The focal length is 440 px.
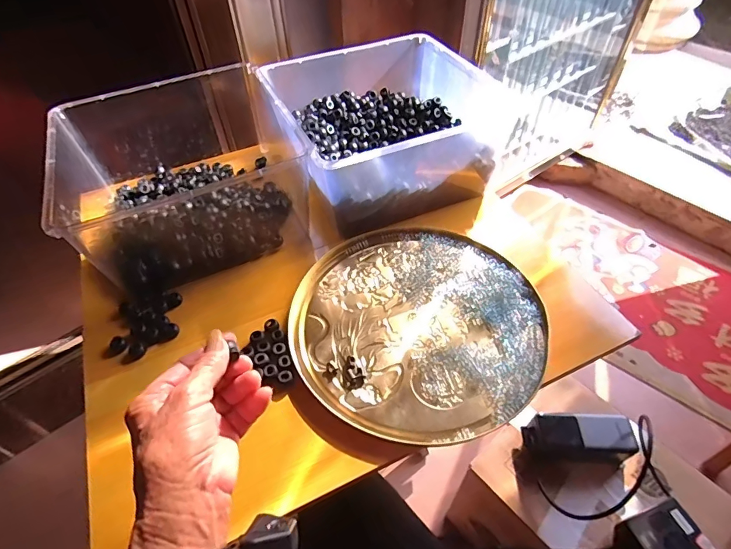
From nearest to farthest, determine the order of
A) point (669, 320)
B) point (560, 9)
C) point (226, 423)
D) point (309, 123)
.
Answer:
point (226, 423) → point (309, 123) → point (560, 9) → point (669, 320)

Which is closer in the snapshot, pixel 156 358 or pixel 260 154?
pixel 156 358

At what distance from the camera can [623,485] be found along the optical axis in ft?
1.959

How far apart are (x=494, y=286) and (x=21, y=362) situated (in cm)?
113.0

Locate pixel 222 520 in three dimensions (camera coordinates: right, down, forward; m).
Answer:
(-0.089, 0.153, 0.272)

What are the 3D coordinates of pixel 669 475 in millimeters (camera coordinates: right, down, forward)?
(439, 289, 627)

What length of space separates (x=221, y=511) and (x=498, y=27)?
3.118ft

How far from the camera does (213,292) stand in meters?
0.563

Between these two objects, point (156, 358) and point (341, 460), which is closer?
point (341, 460)

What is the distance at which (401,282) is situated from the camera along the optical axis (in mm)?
559

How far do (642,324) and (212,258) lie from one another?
1.065m

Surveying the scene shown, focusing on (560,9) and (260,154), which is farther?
(560,9)

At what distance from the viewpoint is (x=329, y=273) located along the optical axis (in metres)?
0.577

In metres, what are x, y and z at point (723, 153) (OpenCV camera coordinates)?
(1.309, -0.441, 1.594)

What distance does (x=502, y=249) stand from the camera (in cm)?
133.6

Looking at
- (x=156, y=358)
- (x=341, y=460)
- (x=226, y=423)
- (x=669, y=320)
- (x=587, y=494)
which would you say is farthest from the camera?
(x=669, y=320)

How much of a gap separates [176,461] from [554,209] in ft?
4.589

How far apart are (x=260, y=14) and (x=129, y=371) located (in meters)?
0.607

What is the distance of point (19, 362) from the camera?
41.32 inches

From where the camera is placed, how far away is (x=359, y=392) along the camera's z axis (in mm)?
463

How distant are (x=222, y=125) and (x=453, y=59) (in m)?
0.570

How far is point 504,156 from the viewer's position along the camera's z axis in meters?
1.241

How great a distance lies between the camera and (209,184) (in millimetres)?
689
